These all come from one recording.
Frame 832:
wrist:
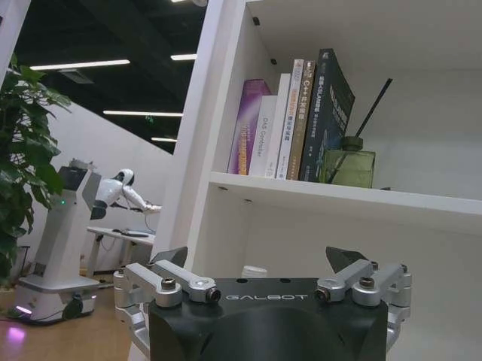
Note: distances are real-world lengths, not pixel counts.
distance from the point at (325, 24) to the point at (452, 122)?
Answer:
32.3 cm.
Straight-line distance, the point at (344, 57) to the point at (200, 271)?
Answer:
53.6 cm.
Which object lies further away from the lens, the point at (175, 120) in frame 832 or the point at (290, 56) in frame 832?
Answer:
The point at (175, 120) in frame 832.
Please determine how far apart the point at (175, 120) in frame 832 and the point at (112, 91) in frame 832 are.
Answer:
144.1 cm.
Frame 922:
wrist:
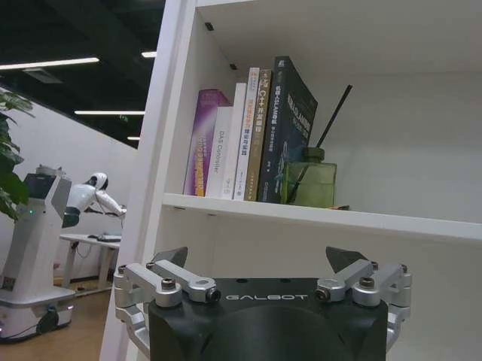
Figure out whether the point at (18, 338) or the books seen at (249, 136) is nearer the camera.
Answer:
The books seen at (249, 136).
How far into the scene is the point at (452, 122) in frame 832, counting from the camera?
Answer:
58.9 cm.
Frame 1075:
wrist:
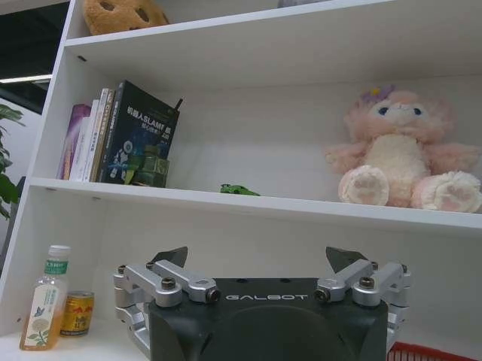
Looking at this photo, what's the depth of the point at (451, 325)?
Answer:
54.2 cm.
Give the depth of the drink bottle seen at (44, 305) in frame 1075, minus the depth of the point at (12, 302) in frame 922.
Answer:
-151.9 cm.
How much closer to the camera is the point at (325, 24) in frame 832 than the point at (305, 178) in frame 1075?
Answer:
12.5 cm.
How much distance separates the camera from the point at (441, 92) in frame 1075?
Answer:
62.0 cm.
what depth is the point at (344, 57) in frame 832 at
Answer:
64.0 cm.
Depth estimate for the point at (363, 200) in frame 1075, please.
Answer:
43.3 cm.
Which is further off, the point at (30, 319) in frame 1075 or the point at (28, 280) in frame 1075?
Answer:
The point at (28, 280) in frame 1075.
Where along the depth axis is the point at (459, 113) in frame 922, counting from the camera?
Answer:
56.3 cm.
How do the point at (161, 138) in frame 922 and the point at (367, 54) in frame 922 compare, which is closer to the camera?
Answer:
The point at (367, 54) in frame 922.
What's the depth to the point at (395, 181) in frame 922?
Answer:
57.6 cm.
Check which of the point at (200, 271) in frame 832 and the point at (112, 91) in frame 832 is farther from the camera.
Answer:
The point at (112, 91) in frame 832.
